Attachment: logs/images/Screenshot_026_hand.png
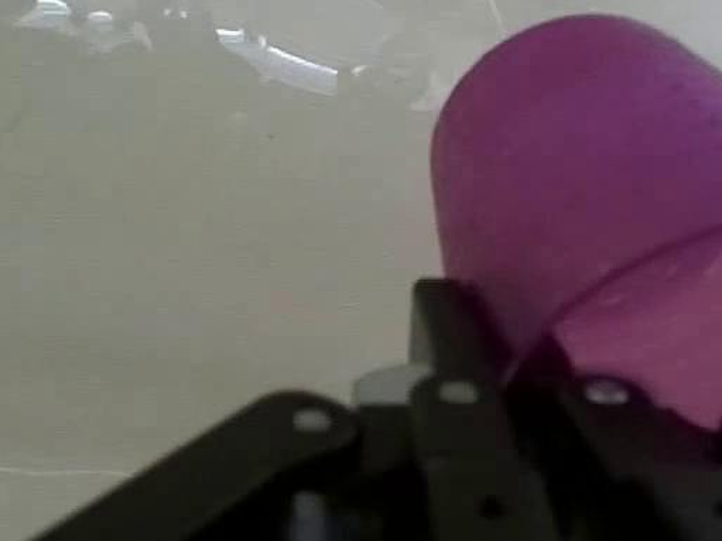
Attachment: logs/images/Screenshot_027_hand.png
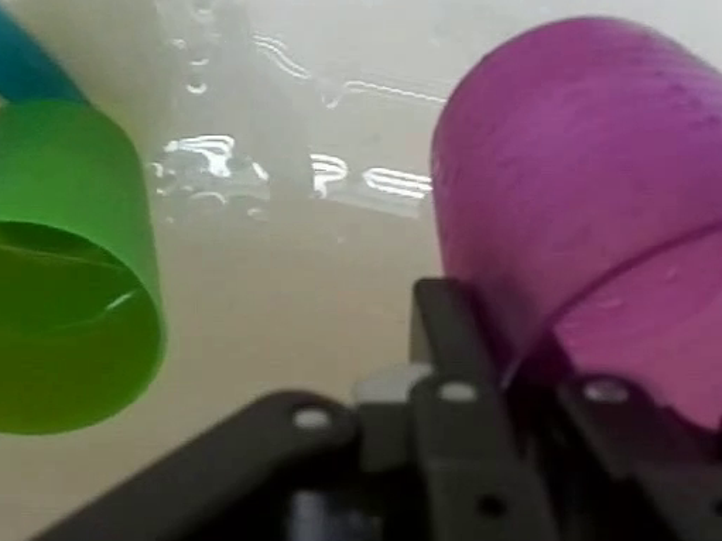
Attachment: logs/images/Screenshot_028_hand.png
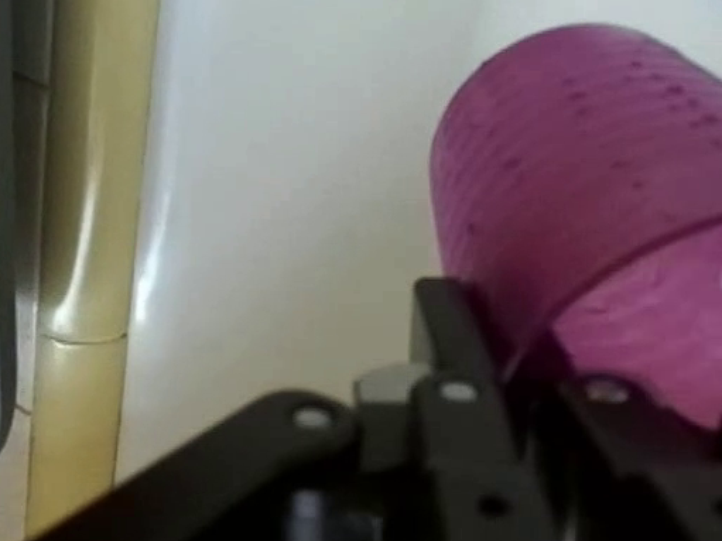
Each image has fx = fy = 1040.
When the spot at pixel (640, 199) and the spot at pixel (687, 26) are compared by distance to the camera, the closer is the spot at pixel (640, 199).
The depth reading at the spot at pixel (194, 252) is 12.8 inches.
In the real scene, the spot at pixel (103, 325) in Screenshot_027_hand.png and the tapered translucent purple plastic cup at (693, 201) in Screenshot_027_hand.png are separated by 8.4 inches, point to point.
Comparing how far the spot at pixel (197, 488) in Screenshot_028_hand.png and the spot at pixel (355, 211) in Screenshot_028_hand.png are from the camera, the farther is the spot at pixel (355, 211) in Screenshot_028_hand.png.
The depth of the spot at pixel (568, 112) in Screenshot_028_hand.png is 6.3 inches.
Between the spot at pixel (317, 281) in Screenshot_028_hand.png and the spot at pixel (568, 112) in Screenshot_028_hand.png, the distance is 8.9 inches.
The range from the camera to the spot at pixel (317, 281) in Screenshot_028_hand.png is 14.9 inches.
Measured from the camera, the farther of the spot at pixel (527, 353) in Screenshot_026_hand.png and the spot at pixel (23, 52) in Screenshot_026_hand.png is the spot at pixel (23, 52) in Screenshot_026_hand.png.
